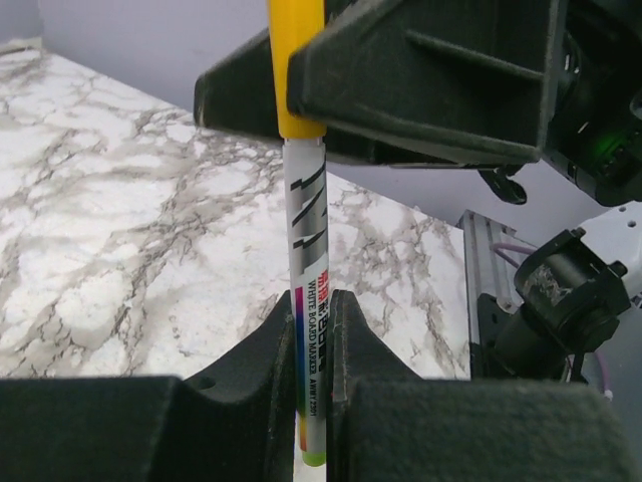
Find the distance between the yellow cap @ (x=296, y=25) and the camera. [cm] Answer in a sentence.
The camera is 8.8 centimetres from the yellow cap @ (x=296, y=25).

Find the distance between the spot at pixel (x=352, y=211) and the camera. [cm] Answer in a sentence.
The camera is 59.7 centimetres from the spot at pixel (x=352, y=211).

Find the distance between the spot at pixel (x=172, y=216) and the camera. [cm] Answer in a sentence.
The camera is 46.5 centimetres from the spot at pixel (x=172, y=216).

Find the distance between the white board-marker pen @ (x=309, y=251) and the camera. [cm] Answer in a sentence.
The camera is 10.5 centimetres from the white board-marker pen @ (x=309, y=251).

Find the distance between the spot at pixel (x=438, y=337) and the camera. [cm] Answer in a sentence.
The camera is 44.9 centimetres from the spot at pixel (x=438, y=337).

Find the distance between the spot at pixel (x=228, y=266) and the camera. [cm] Answer in a sentence.
The camera is 43.2 centimetres from the spot at pixel (x=228, y=266).

Work out how far the white board-marker pen @ (x=309, y=251) is from the yellow cap @ (x=296, y=25). [cm] Tell me briefly.
About 4.9 centimetres.

